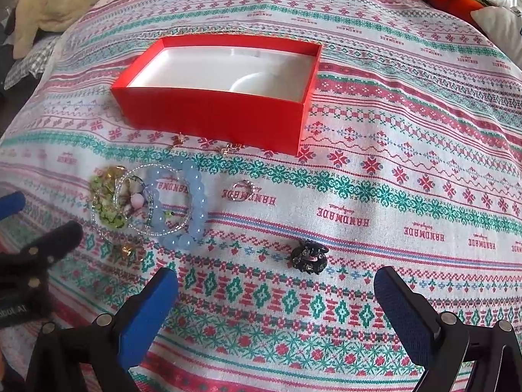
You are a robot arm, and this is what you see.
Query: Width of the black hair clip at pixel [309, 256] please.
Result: ~25 mm.
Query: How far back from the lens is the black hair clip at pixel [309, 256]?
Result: ~147 mm.
